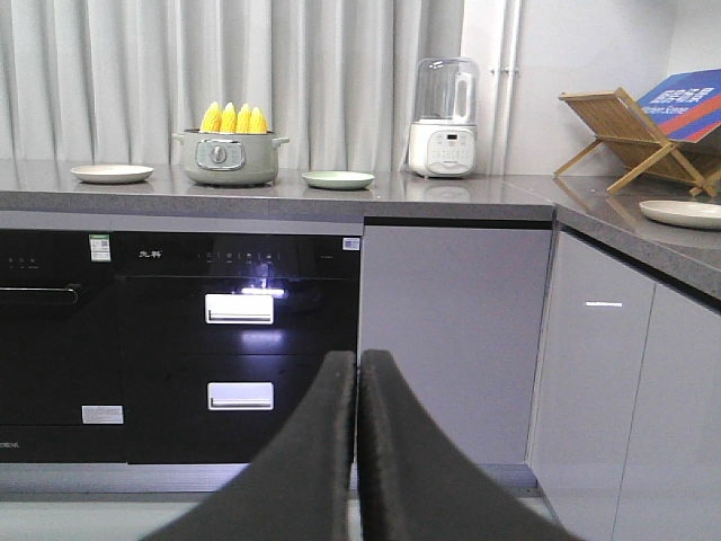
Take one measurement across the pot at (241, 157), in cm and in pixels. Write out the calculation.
Real size ≈ 23.0 cm
Edge pixels: (184, 155), (276, 159)
Apparent size = √((276 - 184)² + (159 - 155)²) = 92 px
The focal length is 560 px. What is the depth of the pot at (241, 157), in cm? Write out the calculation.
Distance from the camera = focal length × real size / apparent size = 560 × 23.0 / 92 = 140.0 cm
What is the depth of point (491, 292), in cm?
138.4
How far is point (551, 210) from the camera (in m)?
1.323
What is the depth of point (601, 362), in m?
1.118
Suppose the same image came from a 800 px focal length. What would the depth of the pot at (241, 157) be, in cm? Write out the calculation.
Distance from the camera = focal length × real size / apparent size = 800 × 23.0 / 92 = 200.0 cm
